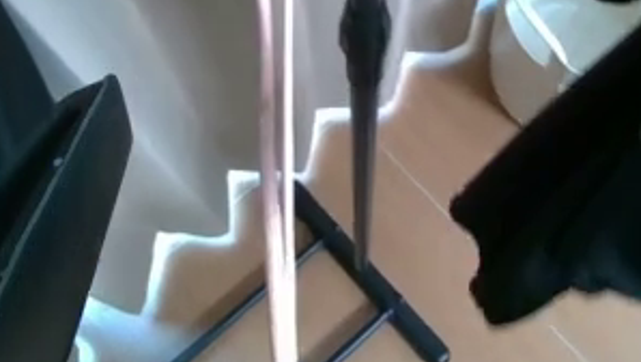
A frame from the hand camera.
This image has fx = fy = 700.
**Question:** From the camera's point of view, how much farther is pixel x=246, y=345 than pixel x=1, y=20 in cm? Format: JSON
**Answer:** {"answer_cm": 74.6}

**Question:** Where along the depth axis is pixel x=515, y=35, counting from the camera in cm? Format: JSON
**Answer:** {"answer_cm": 105.5}

**Question:** is pixel x=250, y=289 closer than 62 cm to the camera
Format: JSON
**Answer:** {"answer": false}

**Question:** I want to know how far pixel x=160, y=276 is from the camera. (in cm) Format: JSON
**Answer:** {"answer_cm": 123.6}

